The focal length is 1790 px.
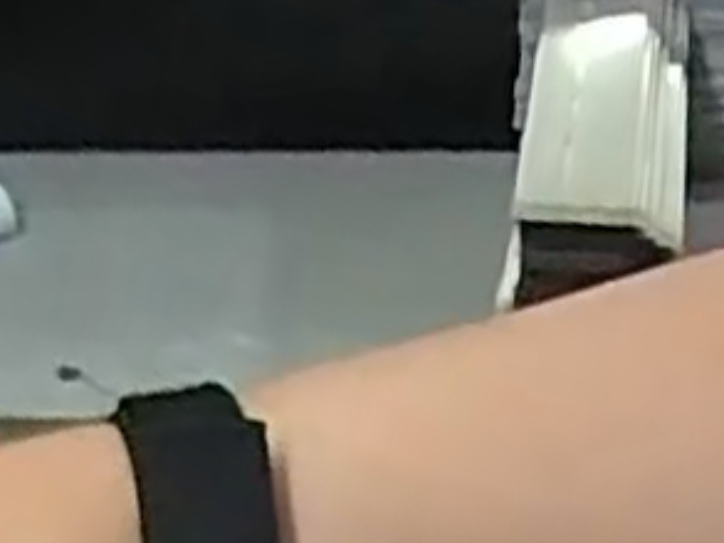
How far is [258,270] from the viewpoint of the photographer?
516 millimetres

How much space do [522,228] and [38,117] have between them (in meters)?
0.225

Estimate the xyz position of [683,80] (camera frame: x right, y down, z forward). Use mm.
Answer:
(90, -53, 495)

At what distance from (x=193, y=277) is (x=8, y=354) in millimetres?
58

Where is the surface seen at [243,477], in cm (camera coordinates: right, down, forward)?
(-1.9, 3.4, 29.4)

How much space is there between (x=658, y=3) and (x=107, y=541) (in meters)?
0.269

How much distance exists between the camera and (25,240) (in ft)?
1.779

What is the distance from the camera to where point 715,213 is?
529 mm

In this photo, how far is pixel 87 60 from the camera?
0.578m

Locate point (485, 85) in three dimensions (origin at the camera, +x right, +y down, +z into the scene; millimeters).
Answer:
(36, -54, 513)

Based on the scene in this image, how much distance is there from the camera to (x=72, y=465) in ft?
0.994

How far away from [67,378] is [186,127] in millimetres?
127

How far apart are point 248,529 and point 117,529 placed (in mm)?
21

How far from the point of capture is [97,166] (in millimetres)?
585

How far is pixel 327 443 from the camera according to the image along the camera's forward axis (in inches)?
12.16

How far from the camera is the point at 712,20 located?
0.503m

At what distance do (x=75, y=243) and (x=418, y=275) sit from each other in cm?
10.7

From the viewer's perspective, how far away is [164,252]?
21.04 inches
